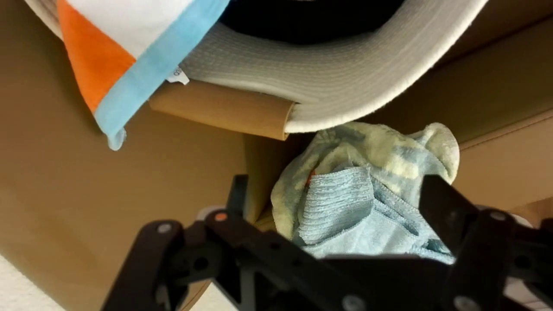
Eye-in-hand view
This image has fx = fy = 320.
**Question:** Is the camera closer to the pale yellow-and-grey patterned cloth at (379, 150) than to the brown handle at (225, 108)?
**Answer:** no

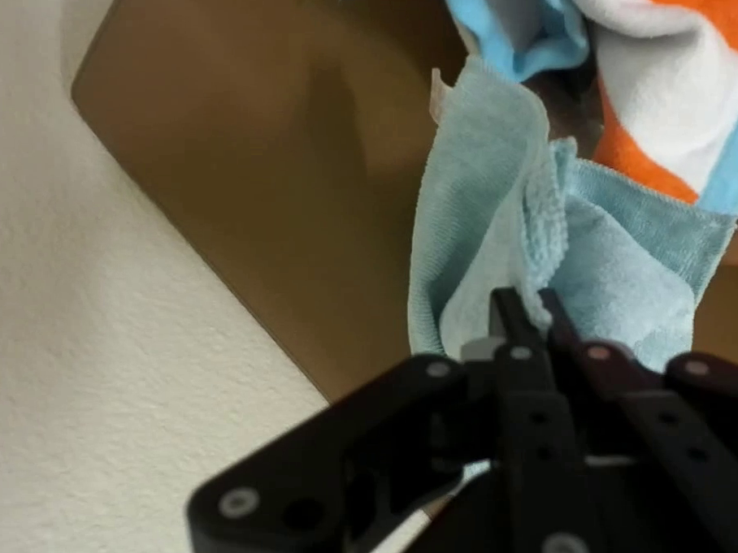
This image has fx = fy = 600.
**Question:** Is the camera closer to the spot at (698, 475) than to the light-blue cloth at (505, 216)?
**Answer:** yes

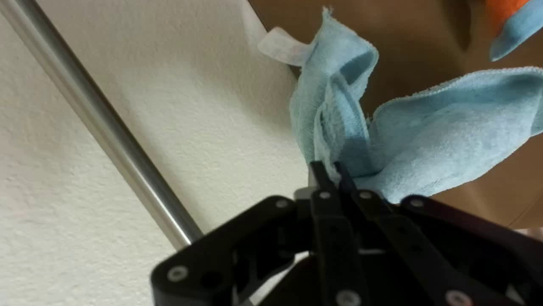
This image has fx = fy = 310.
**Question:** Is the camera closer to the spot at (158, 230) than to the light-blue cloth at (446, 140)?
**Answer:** no

